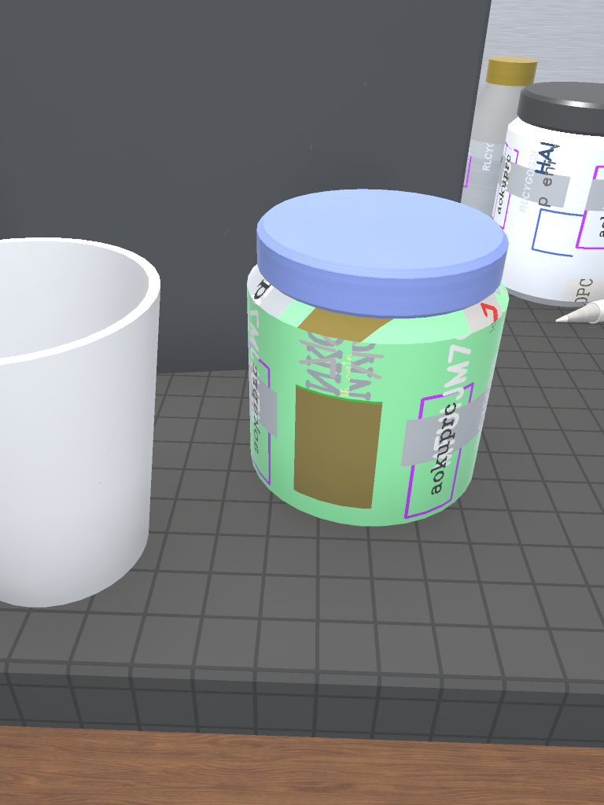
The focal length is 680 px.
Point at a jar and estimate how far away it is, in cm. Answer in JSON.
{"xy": [372, 351], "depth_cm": 19.0}
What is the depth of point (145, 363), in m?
0.18
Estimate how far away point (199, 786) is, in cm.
100.2
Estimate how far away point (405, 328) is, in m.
0.19
